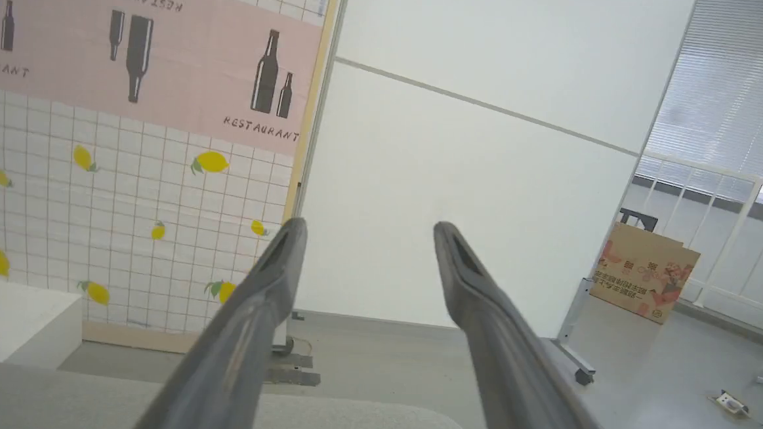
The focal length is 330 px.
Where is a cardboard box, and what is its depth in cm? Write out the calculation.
Location: (645, 272)
Edge pixels: (627, 310), (658, 235)
Apparent span = sqrt((658 - 627)^2 + (310 - 235)^2) = 81 px
Physical span: about 48.3 cm
Depth = focal length * physical span / apparent span = 330 * 48.3 / 81 = 196.8 cm
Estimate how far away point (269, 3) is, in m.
0.708
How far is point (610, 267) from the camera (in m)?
1.981
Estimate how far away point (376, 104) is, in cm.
95.9
